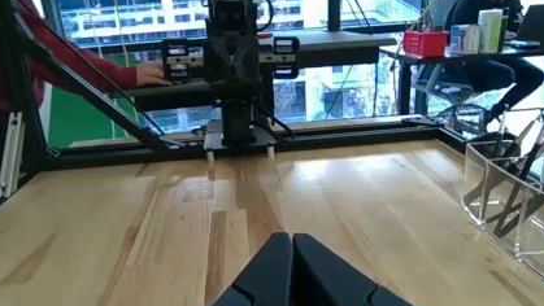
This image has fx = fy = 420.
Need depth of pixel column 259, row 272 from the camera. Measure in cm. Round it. 8 centimetres
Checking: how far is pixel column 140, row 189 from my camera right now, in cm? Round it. 63 centimetres
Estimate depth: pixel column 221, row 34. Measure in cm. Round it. 57 centimetres
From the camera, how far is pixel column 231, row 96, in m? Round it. 0.73 metres
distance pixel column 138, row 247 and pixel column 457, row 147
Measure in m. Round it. 0.54 metres
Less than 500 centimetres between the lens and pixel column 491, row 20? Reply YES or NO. YES
